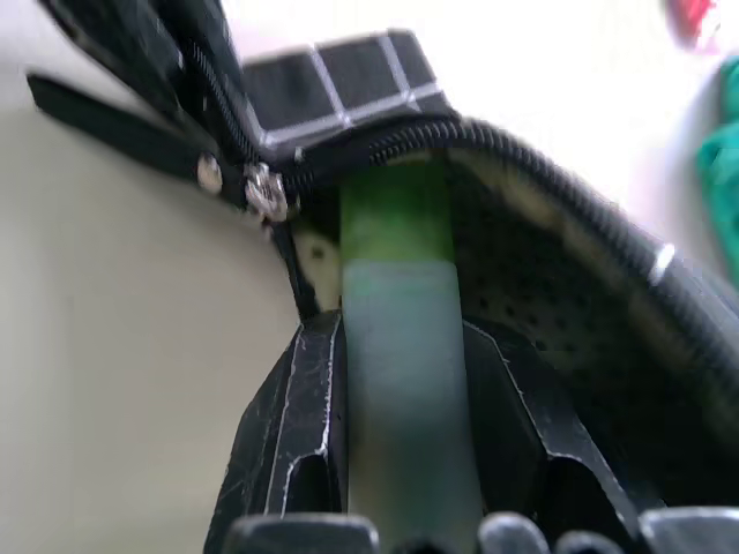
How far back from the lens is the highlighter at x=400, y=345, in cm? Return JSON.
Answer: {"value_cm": 8.4}
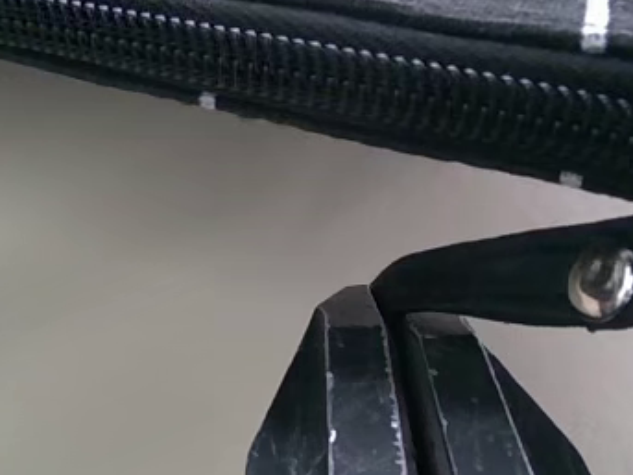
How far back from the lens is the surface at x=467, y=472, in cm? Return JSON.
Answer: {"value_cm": 6.1}
